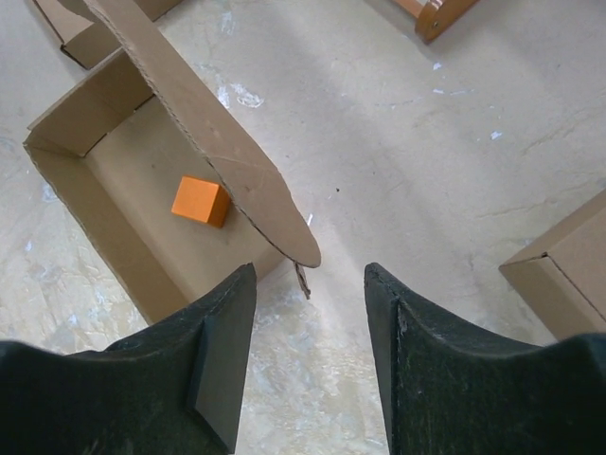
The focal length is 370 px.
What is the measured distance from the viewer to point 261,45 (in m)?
0.313

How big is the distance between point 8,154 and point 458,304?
1.294ft

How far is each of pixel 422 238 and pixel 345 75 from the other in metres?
0.144

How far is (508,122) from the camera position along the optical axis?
274 mm

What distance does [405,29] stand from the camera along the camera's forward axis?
0.981ft

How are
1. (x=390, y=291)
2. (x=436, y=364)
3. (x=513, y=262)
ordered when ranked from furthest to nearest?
(x=513, y=262) → (x=390, y=291) → (x=436, y=364)

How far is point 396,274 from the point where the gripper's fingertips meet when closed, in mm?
132

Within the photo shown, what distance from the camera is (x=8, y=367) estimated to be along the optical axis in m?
0.034

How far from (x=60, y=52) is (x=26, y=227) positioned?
0.540 feet

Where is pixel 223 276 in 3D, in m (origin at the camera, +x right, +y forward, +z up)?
(-0.064, 0.280, -0.033)

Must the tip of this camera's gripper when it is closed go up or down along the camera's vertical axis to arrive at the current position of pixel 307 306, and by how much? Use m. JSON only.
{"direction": "down", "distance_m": 0.037}

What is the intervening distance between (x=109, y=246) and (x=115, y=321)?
65 millimetres

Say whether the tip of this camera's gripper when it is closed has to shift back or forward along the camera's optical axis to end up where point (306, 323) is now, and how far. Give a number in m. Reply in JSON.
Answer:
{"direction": "forward", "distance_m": 0.117}

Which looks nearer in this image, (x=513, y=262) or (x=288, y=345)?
(x=513, y=262)

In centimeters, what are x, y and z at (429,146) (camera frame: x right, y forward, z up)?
(9.0, 27.9, 6.5)

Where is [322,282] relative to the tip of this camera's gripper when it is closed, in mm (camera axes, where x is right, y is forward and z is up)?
(11, 121, -20)

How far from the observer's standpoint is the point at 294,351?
10.38 inches

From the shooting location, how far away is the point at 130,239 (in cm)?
28.1

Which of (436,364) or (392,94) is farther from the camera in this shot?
(392,94)

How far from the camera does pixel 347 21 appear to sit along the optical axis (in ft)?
1.009

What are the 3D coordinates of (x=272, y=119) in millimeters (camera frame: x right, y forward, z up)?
(-30, 299, 91)

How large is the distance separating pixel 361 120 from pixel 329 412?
21.5 centimetres

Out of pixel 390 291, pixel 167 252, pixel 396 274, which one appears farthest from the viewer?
pixel 167 252

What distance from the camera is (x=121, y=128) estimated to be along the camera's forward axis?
314mm

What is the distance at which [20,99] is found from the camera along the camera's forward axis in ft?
1.097

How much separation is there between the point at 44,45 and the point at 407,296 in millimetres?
410
